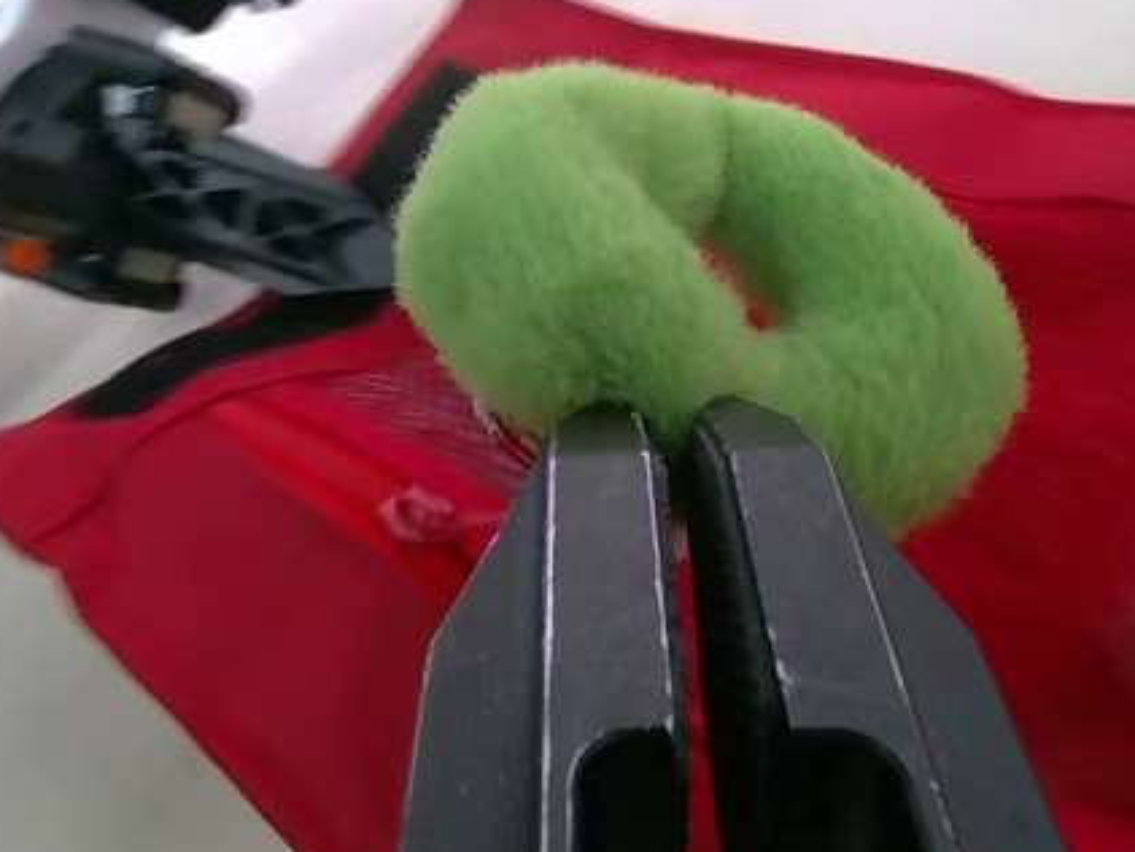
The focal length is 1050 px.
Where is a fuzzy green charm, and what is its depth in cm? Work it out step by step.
Location: (575, 192)
Endpoints: (409, 196), (1023, 372)
Size in the image = sqrt((1023 - 409)^2 + (372 - 196)^2) = 639 px
Real size: about 6.6 cm
Depth = focal length * real size / size in the image = 1050 * 6.6 / 639 = 10.8 cm
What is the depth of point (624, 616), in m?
0.064
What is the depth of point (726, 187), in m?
0.114
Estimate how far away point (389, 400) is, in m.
0.178
